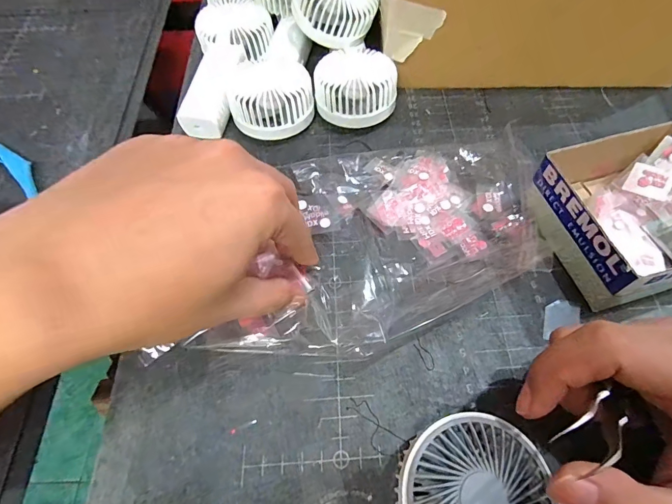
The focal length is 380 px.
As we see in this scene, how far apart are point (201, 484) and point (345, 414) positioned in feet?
0.258

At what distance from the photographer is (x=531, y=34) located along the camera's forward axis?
11.63 inches

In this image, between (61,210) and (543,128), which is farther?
(543,128)

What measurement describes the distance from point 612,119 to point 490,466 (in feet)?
0.974

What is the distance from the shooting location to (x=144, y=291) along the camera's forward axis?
14.0 cm

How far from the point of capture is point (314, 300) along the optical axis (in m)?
0.238

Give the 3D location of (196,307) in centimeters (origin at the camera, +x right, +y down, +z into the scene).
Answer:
(-5.5, 2.2, 15.6)

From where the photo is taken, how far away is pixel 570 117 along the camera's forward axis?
0.306 metres

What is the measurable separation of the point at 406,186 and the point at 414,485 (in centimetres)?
18.6

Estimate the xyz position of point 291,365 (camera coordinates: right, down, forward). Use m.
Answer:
(-0.024, 0.065, 0.222)

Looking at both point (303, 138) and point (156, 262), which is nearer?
point (156, 262)

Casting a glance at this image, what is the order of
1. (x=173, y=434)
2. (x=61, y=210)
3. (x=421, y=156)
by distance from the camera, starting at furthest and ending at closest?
(x=421, y=156) → (x=173, y=434) → (x=61, y=210)

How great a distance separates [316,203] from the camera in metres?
0.269

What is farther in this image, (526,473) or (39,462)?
(39,462)

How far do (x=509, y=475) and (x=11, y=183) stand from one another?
1.229 ft

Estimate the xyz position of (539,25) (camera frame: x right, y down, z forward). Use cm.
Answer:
(16.0, -17.7, 28.8)

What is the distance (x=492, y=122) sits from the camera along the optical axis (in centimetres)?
30.6

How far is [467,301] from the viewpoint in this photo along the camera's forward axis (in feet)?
0.763

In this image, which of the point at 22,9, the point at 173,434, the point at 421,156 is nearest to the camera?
the point at 173,434

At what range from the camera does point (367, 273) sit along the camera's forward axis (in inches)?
9.71

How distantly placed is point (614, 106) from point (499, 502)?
325 millimetres

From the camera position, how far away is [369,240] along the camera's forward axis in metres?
0.258
